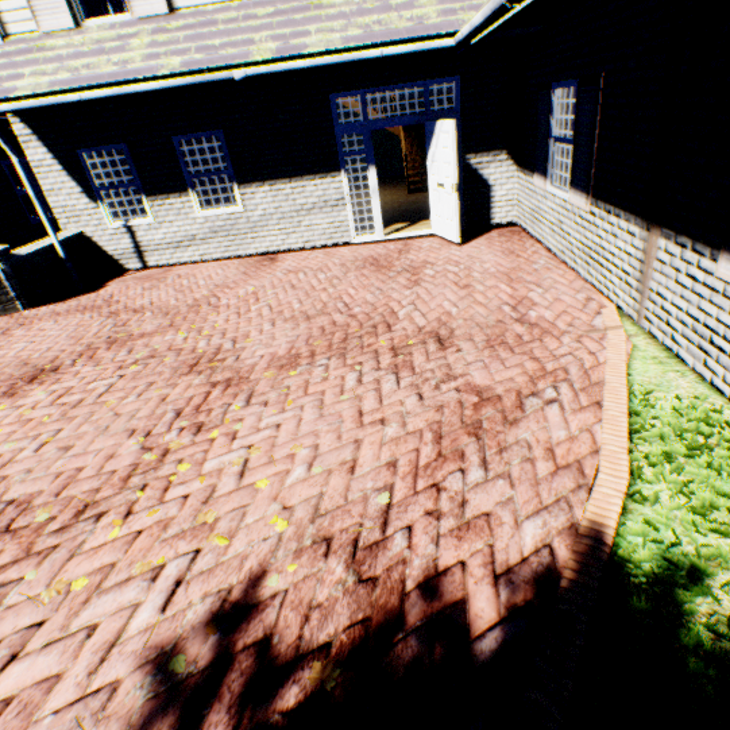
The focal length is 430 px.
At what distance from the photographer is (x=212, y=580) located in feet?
8.94

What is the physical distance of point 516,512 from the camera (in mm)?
2871

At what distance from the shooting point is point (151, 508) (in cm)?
333

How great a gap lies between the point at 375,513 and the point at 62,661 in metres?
1.85

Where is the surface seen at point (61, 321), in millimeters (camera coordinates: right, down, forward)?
(-4985, -727, 7350)

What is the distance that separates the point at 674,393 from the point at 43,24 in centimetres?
1138

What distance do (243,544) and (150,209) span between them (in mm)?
8839

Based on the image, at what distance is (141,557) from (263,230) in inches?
314

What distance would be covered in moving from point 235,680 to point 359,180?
60.0 ft

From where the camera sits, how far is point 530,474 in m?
3.14

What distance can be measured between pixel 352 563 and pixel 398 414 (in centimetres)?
152

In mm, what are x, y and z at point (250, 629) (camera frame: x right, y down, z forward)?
(-614, 1430, 2436)

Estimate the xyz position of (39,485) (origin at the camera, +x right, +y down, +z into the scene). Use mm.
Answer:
(-2654, 977, 3717)

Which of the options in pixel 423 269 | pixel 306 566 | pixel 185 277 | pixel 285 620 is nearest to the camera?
pixel 285 620

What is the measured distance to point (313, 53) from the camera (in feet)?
22.5

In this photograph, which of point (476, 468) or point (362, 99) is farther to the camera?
point (362, 99)

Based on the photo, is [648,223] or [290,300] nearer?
[648,223]

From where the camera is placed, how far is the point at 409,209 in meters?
11.8

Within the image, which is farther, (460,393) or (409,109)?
(409,109)

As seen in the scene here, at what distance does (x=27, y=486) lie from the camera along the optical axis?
3.72 metres

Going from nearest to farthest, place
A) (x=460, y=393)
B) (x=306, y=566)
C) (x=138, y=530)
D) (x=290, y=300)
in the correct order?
(x=306, y=566) → (x=138, y=530) → (x=460, y=393) → (x=290, y=300)

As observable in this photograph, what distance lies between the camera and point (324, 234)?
31.6 ft

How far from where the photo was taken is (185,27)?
7473 millimetres
